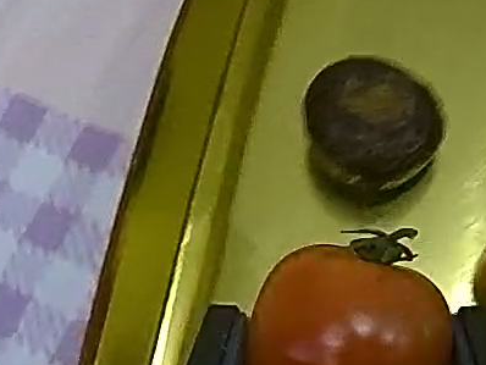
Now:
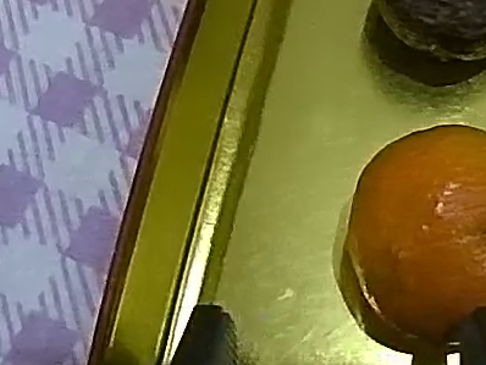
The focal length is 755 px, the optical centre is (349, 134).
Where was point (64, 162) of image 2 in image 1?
[49, 281]
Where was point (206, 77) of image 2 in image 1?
[156, 218]
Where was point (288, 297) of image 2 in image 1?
out of view
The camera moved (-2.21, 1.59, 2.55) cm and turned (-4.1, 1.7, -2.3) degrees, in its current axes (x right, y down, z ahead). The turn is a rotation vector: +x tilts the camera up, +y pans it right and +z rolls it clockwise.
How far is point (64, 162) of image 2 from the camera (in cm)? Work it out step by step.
Match in image 1: (49, 281)
Lens distortion: too large to triangulate
Estimated depth: about 16.1 cm
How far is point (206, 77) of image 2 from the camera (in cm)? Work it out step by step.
Match in image 1: (156, 218)
Lens distortion: too large to triangulate
Estimated depth: about 14.0 cm
